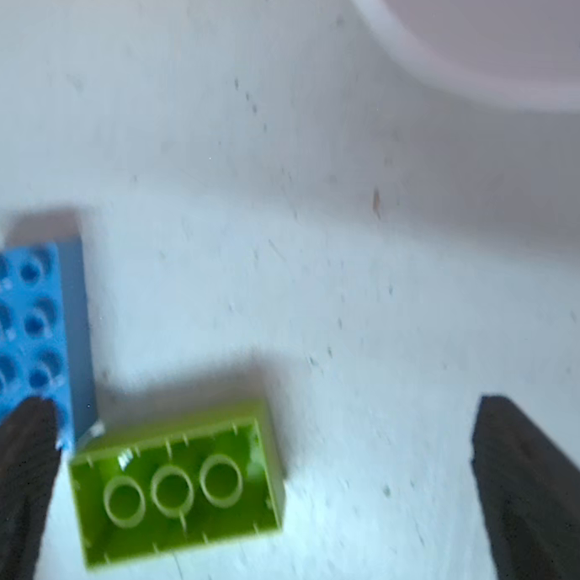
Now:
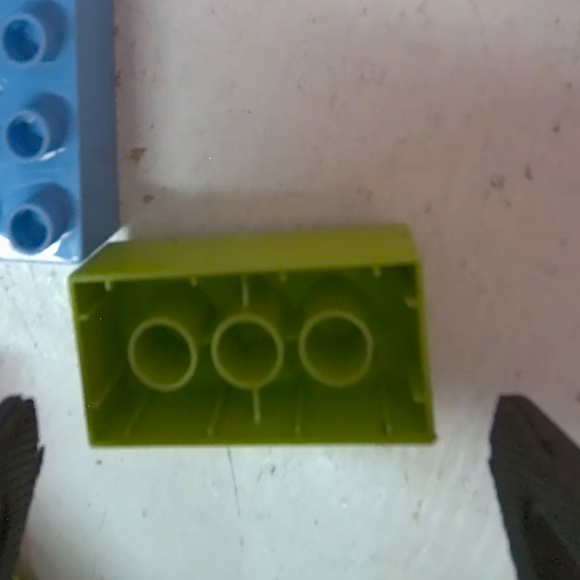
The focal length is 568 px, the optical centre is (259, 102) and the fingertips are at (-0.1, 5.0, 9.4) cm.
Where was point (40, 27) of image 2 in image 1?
[43, 314]
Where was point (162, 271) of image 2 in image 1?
[121, 447]
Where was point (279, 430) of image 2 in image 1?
[195, 538]
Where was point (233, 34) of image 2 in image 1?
[153, 293]
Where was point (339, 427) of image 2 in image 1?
[228, 530]
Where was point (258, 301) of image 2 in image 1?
[177, 458]
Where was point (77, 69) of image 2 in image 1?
[65, 334]
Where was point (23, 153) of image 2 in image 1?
[37, 387]
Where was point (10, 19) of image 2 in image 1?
[27, 312]
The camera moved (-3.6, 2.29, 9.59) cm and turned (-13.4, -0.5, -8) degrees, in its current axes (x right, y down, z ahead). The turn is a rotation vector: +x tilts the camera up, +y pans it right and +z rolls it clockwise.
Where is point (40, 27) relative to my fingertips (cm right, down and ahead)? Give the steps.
Match in image 1: (43, 314)
Lens distortion: small, but non-square pixels can throw off triangulation
Estimated depth ≈ 10.1 cm
Right of the camera = (x − centre x) × depth / focal length = (40 − 259) × 10.1 / 568 = -3.9 cm
Down from the camera = (y − centre y) × depth / focal length = (27 − 102) × 10.1 / 568 = -1.3 cm
Offset = (right, down, depth) − fingertips = (-3.9, -1.3, 10.1) − (-0.1, 5.0, 9.4) = (-3.8, -6.3, 0.7) cm
If I closed now, would that point be between the fingertips? no
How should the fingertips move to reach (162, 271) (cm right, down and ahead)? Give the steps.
Match in image 1: (121, 447)
Lens distortion: small
Corrected for the turn = (121, 447) rotated by (13.4, 0.5, 8) degrees = (106, 266)
Parallax in x = 106 − 162 = -56 px
Pixels from centre = 106 − 259 = -153 px
Depth = (focal length × move right − pixels from centre × move ahead) / parallax = (568 × (-3.6) − (-153) × 9.59) / (-56) = (-2044.8 − (-1467.27)) / (-56) = -577.53 / (-56) = 10.3 cm
Right of the camera ≈ -1.7 cm
Down from the camera ≈ 2.8 cm
Offset = (right, down, depth) − fingertips = (-1.7, 2.8, 10.3) − (-0.1, 5.0, 9.4) = (-1.6, -2.2, 0.9) cm
If I closed now, would that point be between the fingertips? no
